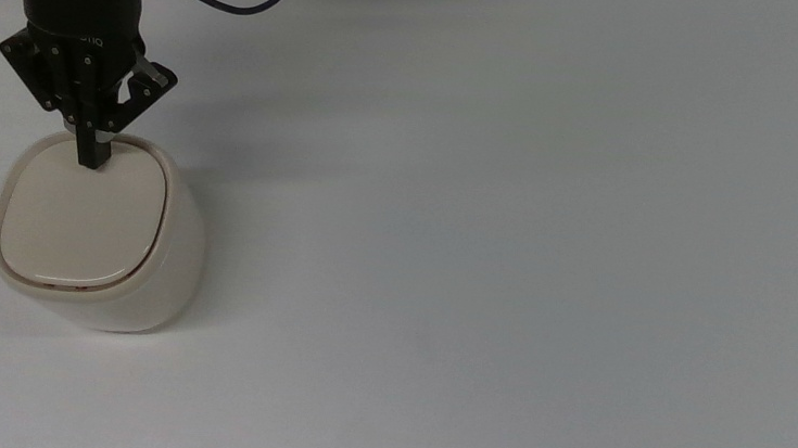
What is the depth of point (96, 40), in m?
0.658
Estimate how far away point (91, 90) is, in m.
0.674
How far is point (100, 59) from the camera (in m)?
0.664
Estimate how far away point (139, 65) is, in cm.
66.7
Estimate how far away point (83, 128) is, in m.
0.707
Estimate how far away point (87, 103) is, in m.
0.681
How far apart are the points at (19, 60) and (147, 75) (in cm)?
10.0
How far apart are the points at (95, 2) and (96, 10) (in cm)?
0.6
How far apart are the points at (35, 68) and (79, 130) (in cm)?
5.4
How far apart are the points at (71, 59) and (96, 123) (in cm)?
5.1
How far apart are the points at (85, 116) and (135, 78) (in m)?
0.056
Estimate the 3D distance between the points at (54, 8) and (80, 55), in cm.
5.5
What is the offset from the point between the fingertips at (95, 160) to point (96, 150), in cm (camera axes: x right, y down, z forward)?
0.7, -0.8, -1.6
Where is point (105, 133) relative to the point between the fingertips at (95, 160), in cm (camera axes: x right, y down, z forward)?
1.6, -2.0, -2.2
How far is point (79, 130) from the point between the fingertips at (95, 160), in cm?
3.5
